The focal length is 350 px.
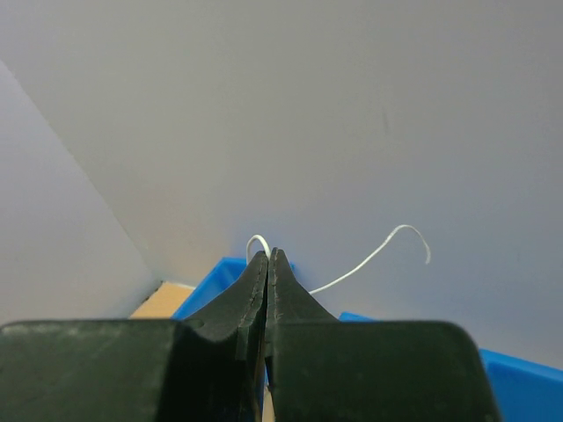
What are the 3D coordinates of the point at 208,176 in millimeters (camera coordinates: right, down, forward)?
(-114, -56, 528)

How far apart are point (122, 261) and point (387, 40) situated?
2.407ft

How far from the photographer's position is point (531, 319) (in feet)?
1.195

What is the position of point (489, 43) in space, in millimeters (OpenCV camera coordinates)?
(152, -126, 254)

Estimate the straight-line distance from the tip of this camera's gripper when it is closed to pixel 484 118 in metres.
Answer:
0.238

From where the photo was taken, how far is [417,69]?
290mm

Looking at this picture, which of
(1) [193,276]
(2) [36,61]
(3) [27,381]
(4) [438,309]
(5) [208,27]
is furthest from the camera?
(1) [193,276]

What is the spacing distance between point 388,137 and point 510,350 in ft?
0.962

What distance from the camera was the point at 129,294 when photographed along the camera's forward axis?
815 millimetres

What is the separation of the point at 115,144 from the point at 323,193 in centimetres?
40.6

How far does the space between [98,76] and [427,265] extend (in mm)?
534

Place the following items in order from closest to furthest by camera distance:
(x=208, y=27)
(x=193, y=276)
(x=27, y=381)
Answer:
(x=27, y=381) → (x=208, y=27) → (x=193, y=276)

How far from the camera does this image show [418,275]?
0.416m

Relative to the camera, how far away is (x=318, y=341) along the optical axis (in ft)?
0.107

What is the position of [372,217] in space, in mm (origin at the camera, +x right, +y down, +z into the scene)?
(104, 5, 405)

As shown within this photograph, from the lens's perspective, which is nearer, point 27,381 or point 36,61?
point 27,381

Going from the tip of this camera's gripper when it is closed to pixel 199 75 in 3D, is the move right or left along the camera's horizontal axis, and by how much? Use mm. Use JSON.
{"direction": "left", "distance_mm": 97}

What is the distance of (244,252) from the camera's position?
1.967 ft

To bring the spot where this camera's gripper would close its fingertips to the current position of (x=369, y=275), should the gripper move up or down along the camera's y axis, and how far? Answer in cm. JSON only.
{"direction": "down", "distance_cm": 6.4}

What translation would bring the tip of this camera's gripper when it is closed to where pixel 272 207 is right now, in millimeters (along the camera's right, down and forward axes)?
(-10, -27, 342)

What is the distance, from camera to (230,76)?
0.397 m

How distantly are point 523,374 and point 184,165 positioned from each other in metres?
0.490

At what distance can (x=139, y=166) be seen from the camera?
0.615m

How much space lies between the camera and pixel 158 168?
1.921 ft

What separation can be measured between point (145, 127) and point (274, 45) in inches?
11.13

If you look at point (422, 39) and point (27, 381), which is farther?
point (422, 39)

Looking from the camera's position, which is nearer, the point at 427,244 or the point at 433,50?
the point at 433,50
